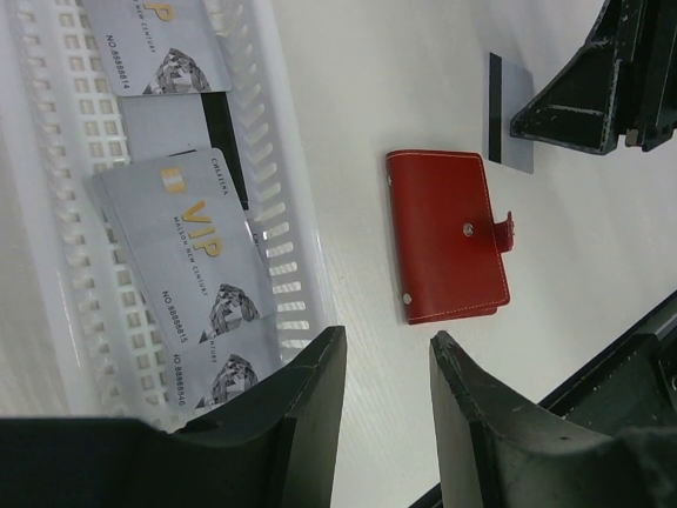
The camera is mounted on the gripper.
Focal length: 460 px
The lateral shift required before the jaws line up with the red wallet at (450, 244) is 4.1 centimeters to the right.
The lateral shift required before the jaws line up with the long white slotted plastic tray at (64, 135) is 13.7 centimeters to the left.
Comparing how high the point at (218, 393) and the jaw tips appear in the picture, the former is lower.
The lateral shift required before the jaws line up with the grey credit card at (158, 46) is 10.7 centimeters to the left.
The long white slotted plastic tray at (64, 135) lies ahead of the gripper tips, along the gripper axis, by 8.9 centimeters.
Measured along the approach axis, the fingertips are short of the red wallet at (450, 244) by 12.3 centimeters.
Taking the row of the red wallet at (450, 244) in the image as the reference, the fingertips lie below it.
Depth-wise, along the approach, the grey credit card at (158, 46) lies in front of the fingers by 13.8 centimeters.
